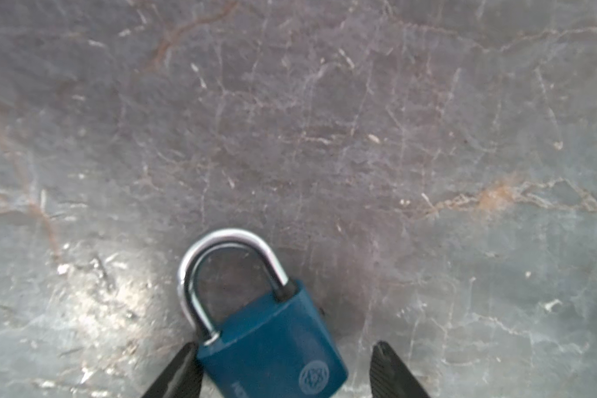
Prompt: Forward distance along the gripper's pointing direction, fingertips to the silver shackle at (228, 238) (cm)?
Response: 1.7 centimeters

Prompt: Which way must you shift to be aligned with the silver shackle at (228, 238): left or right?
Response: Left

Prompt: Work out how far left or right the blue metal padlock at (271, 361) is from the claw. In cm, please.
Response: Left 0.3 centimeters

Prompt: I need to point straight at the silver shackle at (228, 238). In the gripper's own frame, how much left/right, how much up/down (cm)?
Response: Left 1.7 centimeters / up 3.4 centimeters

